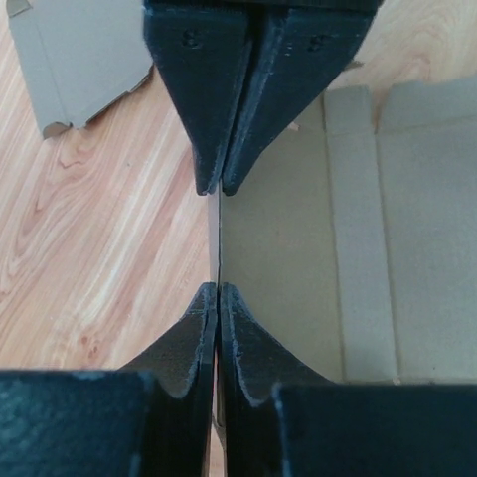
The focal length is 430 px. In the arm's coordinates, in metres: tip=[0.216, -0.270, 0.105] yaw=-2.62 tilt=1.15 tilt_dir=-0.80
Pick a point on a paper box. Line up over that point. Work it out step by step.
Paper box: at (429, 233)
Where the gripper would land: (299, 305)
Gap right in the picture: about 0.066 m
Gap up in the picture: about 0.034 m
Picture right, in the arm's axes = (cos(yaw), sin(yaw)) = (cos(-2.62), sin(-2.62)) = (-0.867, -0.498)
Picture up, in the arm's axes = (-sin(yaw), cos(yaw)) = (0.498, -0.867)
Move = gap right * picture right + gap up * picture up = 0.066 * (-0.867, -0.498) + 0.034 * (0.498, -0.867) = (-0.040, -0.062) m
New position = tip + move = (0.216, -0.270) + (-0.040, -0.062) = (0.176, -0.332) m
Distance to move = sqrt((-0.040)^2 + (-0.062)^2) = 0.074 m
Lined up to begin with (within 0.02 m)? 0.074 >= 0.02, so no
